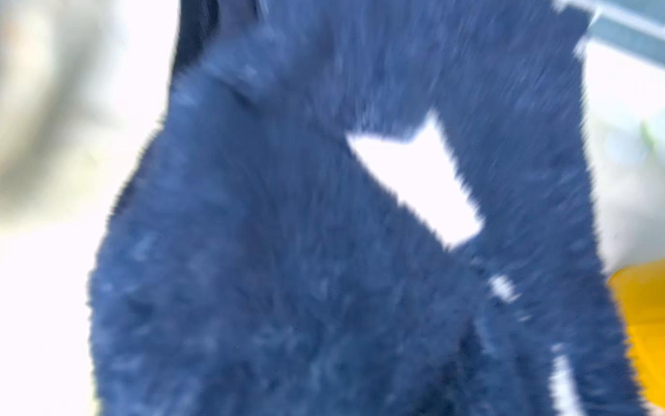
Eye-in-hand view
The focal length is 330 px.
Input: Which sits in front relative to the camera, the surface at [544, 259] or the surface at [654, 337]?
Output: the surface at [544, 259]
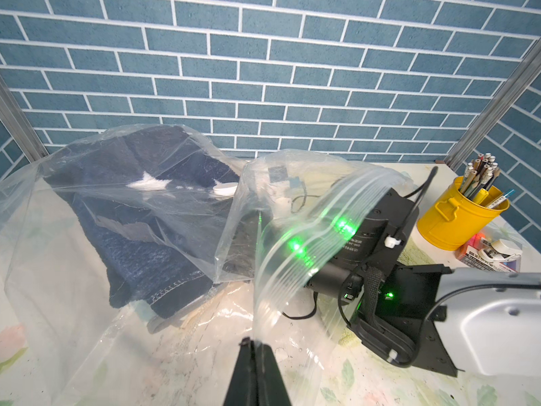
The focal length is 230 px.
Input: Which sits in front relative to the camera, the surface at [461, 258] or the surface at [16, 323]?
Output: the surface at [16, 323]
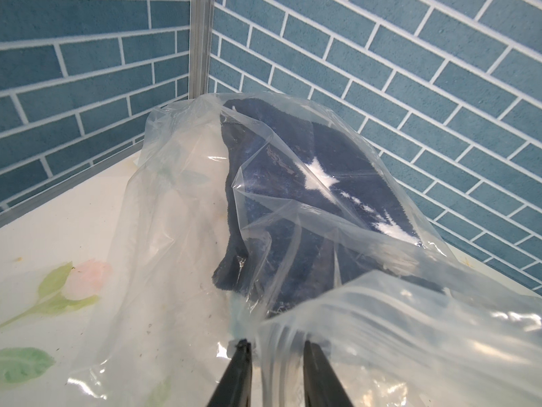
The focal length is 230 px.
Input: Which sits in front relative to the camera, the surface at [438, 43] or the surface at [518, 211]?
Output: the surface at [438, 43]
